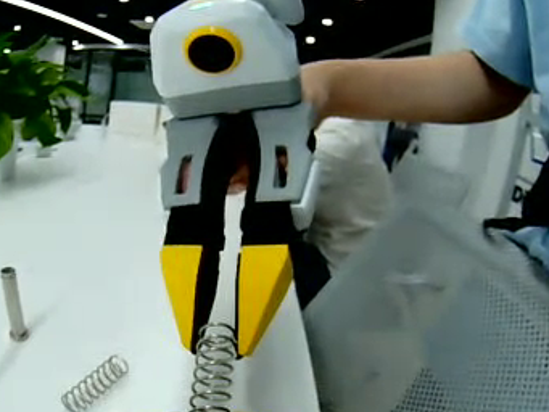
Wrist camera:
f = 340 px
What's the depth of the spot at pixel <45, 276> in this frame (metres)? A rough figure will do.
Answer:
Approximately 0.28 metres
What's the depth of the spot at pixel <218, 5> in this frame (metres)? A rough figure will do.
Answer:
Approximately 0.14 metres
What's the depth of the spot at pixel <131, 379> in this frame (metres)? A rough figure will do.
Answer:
Approximately 0.19 metres
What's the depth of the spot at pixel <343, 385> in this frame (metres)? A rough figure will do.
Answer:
Approximately 0.24 metres
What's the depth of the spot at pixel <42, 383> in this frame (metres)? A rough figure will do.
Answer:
Approximately 0.16 metres
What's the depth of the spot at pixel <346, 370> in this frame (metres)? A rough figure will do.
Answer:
Approximately 0.25 metres
